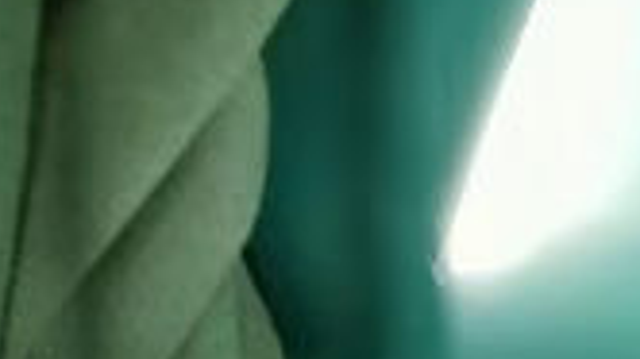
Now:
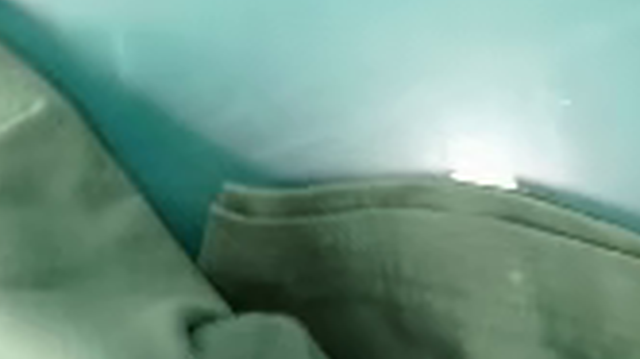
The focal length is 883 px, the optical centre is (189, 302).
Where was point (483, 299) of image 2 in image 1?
out of view
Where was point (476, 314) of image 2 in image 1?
out of view
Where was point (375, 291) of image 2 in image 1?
out of view
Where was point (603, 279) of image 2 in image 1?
out of view
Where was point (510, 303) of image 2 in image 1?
out of view
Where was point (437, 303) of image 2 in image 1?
out of view
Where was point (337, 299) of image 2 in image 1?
out of view
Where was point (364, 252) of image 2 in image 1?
out of view
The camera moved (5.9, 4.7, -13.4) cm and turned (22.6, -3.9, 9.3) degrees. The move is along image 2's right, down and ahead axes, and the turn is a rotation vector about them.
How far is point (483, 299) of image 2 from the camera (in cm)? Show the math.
Match in image 1: out of view, so can't triangulate
Estimated depth ≈ 18.5 cm
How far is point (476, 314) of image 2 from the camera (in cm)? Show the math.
Match in image 1: out of view, so can't triangulate
Estimated depth ≈ 18.6 cm
